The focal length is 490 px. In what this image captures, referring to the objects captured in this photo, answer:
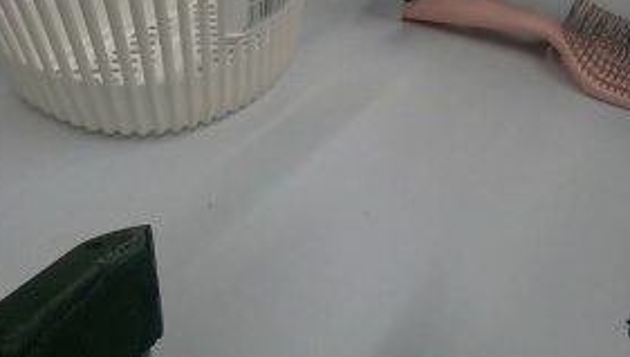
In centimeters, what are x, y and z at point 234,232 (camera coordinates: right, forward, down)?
(-3.2, 19.9, 2.2)

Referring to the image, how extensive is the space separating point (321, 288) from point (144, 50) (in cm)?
11.4

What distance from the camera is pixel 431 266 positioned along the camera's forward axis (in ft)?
0.65

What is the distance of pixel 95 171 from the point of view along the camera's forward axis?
0.705 ft

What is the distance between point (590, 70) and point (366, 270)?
0.706 ft

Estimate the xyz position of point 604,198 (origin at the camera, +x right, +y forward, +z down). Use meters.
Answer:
(0.147, 0.236, 0.010)

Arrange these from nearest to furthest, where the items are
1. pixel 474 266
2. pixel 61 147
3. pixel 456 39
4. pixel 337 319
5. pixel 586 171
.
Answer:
pixel 337 319 < pixel 474 266 < pixel 61 147 < pixel 586 171 < pixel 456 39

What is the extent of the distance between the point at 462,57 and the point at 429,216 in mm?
144

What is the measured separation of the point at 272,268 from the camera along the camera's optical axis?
0.620 ft

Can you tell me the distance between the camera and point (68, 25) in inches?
7.31

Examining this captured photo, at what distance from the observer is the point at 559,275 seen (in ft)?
0.65

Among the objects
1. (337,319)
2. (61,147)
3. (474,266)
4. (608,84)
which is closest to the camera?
(337,319)

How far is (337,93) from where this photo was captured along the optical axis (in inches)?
10.71

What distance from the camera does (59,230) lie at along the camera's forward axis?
0.19m

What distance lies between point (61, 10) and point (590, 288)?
232 millimetres

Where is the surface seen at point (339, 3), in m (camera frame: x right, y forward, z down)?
(0.018, 0.345, -0.120)

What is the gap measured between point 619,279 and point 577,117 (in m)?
0.12

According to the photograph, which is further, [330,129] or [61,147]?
[330,129]

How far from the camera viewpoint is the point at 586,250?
0.692ft

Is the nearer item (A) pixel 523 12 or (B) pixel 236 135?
(B) pixel 236 135

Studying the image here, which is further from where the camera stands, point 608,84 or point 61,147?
point 608,84

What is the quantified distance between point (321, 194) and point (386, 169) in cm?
3.7

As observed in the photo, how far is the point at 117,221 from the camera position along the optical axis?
0.20 metres
